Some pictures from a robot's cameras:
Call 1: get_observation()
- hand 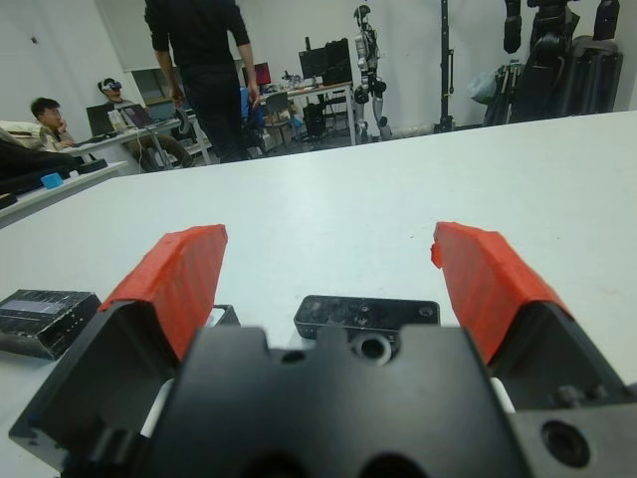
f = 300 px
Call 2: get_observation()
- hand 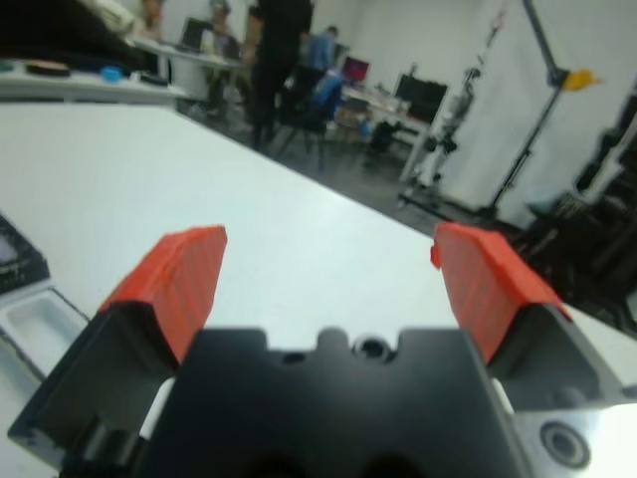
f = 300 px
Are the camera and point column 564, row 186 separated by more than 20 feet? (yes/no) no
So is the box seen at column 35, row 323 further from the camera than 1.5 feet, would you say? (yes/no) no
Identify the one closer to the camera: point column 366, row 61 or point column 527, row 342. point column 527, row 342
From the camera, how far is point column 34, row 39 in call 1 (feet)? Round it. 7 feet
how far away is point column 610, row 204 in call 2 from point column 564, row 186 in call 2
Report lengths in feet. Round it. 4 feet
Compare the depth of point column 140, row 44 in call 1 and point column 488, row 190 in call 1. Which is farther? point column 140, row 44 in call 1
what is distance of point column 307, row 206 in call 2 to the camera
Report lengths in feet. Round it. 2 feet
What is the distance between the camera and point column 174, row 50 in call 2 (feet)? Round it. 5 feet
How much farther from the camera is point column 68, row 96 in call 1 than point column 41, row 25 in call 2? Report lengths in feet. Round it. 5 feet
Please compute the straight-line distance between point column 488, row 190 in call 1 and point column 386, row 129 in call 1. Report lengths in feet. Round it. 7 feet
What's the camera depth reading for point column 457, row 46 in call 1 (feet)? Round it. 7 feet
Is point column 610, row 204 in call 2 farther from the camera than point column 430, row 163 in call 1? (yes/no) yes
